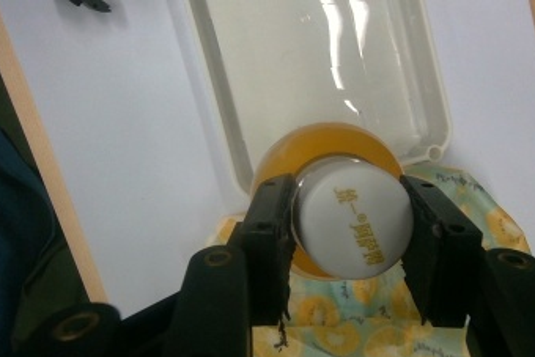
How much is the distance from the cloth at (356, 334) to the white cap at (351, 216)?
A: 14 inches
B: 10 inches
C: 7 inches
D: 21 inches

B

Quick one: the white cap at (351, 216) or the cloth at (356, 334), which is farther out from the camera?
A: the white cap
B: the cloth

B

